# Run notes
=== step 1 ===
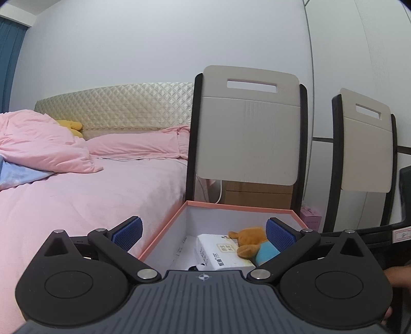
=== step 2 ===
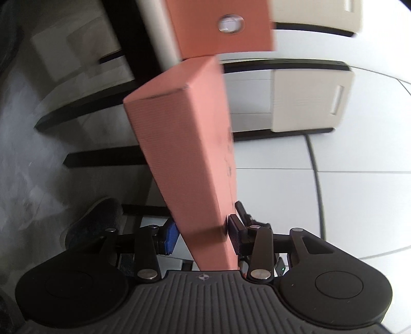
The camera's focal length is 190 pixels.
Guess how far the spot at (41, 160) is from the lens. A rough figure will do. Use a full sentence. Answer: Seen from the camera, the spot at (41, 160) lies at a depth of 35 centimetres.
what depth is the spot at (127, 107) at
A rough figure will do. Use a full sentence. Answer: The range from the camera to the spot at (127, 107) is 7 centimetres.
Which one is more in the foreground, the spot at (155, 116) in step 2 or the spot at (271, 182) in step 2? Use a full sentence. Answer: Depth-wise, of the spot at (155, 116) in step 2 and the spot at (271, 182) in step 2, the nearer is the spot at (155, 116) in step 2.
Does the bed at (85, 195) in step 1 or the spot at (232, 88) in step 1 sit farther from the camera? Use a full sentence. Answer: Comparing the spot at (232, 88) in step 1 and the bed at (85, 195) in step 1, the more distant object is the spot at (232, 88) in step 1.
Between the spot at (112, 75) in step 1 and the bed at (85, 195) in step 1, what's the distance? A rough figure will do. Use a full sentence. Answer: The segment joining the spot at (112, 75) in step 1 and the bed at (85, 195) in step 1 has a length of 140 centimetres.
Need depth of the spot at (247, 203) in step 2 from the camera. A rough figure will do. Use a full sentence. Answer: From the lens, the spot at (247, 203) in step 2 is about 65 centimetres away.
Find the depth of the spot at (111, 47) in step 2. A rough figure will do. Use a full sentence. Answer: The distance between the camera and the spot at (111, 47) in step 2 comes out to 57 centimetres.
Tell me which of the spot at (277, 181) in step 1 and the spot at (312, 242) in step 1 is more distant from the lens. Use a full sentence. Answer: Comparing how far the spot at (277, 181) in step 1 and the spot at (312, 242) in step 1 are from the camera, the farther is the spot at (277, 181) in step 1.
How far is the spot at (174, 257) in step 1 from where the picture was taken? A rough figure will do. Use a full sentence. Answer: Measured from the camera, the spot at (174, 257) in step 1 is 42 centimetres away.
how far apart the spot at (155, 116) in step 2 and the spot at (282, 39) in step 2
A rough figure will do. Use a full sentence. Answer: The spot at (282, 39) in step 2 lies at a distance from the spot at (155, 116) in step 2 of about 144 centimetres.
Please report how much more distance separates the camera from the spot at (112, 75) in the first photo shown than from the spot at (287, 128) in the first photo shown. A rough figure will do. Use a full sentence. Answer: The camera's distance to the spot at (112, 75) in the first photo shown is greater than its distance to the spot at (287, 128) in the first photo shown by 82 centimetres.
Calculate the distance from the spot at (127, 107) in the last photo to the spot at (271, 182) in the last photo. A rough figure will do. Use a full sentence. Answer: The actual distance between the spot at (127, 107) in the last photo and the spot at (271, 182) in the last photo is close to 66 centimetres.
